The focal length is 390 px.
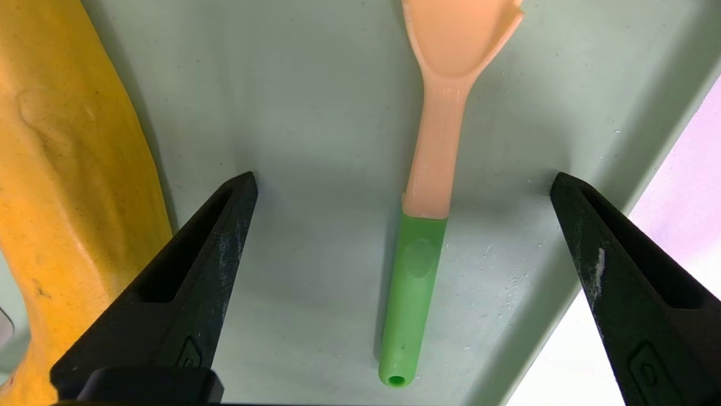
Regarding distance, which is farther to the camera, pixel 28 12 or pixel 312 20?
pixel 312 20

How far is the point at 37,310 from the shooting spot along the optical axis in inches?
4.03

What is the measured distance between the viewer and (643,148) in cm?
11.4

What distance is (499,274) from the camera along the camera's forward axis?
13.9 cm

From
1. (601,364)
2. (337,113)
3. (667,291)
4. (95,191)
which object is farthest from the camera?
(601,364)

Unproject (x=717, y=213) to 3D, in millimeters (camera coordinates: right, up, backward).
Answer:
(126, -4, -131)

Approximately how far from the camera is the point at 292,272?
14.1cm

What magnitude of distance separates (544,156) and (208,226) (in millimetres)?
101

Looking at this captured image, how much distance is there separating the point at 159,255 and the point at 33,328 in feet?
0.194

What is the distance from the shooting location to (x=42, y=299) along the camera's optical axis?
0.327 ft

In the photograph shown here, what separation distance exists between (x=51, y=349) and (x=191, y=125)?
7.4cm

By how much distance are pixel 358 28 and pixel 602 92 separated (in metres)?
0.075

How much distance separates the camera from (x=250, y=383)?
0.536 ft

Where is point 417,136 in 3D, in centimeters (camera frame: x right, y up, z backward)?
(1.8, 2.1, -11.9)

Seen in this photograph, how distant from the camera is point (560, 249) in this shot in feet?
0.439

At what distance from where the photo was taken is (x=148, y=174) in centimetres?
11.4

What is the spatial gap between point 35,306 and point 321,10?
109 mm

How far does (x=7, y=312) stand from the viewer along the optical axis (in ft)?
0.495

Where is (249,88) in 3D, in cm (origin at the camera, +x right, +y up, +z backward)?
(-3.3, 3.4, -11.5)

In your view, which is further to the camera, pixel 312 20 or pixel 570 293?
pixel 570 293

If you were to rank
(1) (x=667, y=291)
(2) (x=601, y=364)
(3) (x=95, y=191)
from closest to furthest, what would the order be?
1. (1) (x=667, y=291)
2. (3) (x=95, y=191)
3. (2) (x=601, y=364)

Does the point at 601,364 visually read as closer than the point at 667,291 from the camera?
No

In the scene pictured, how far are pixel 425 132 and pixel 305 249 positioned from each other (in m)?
0.060
